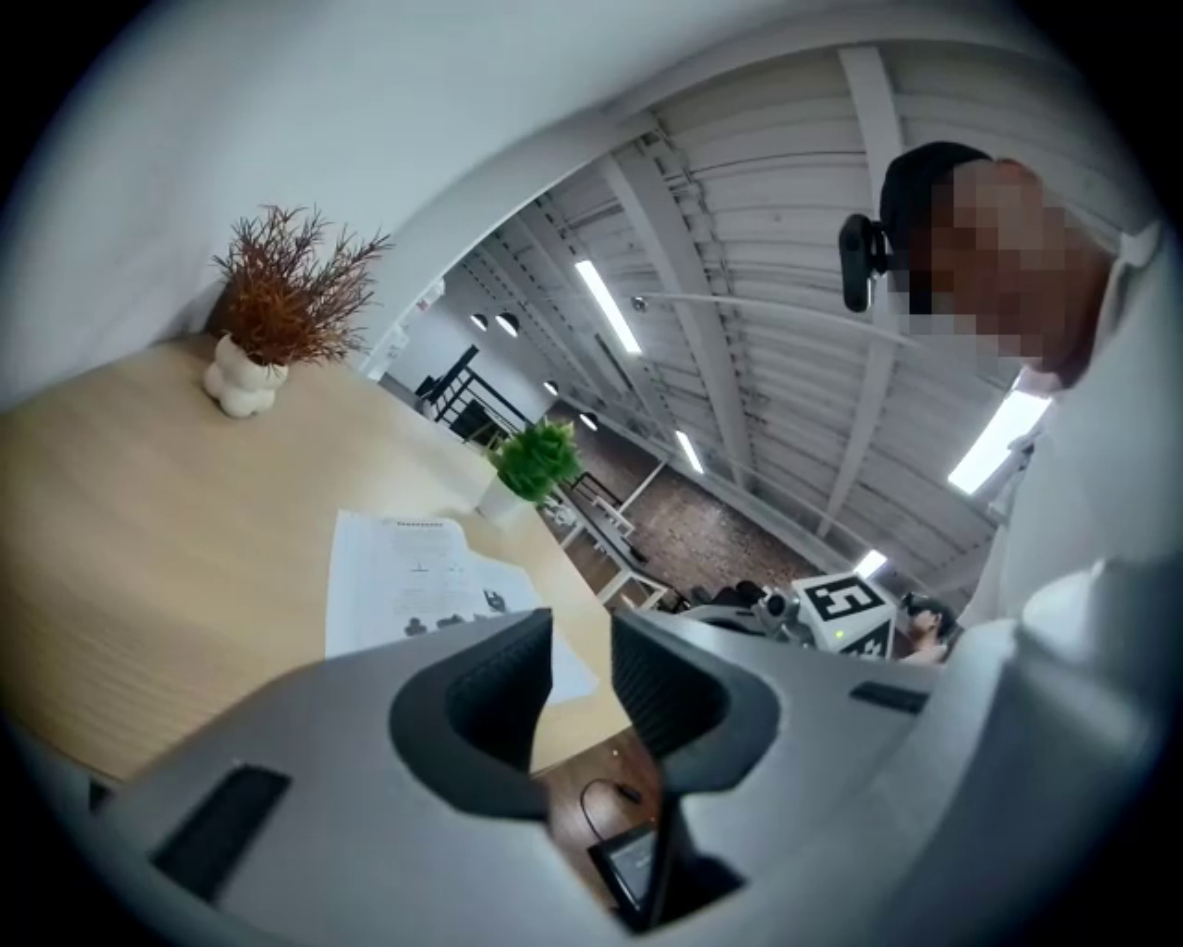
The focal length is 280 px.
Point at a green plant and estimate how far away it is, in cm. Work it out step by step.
Pixel: (538, 459)
Endpoints: (507, 485), (574, 427)
Span in pixels = sqrt((574 - 507)^2 + (485 - 427)^2) = 89 px
Physical span: about 19.6 cm
Depth = focal length * physical span / span in pixels = 280 * 19.6 / 89 = 61.7 cm
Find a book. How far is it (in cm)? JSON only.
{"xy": [416, 585], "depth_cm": 26.1}
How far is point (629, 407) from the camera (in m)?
4.80
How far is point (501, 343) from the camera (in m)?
4.92
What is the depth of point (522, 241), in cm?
352.1
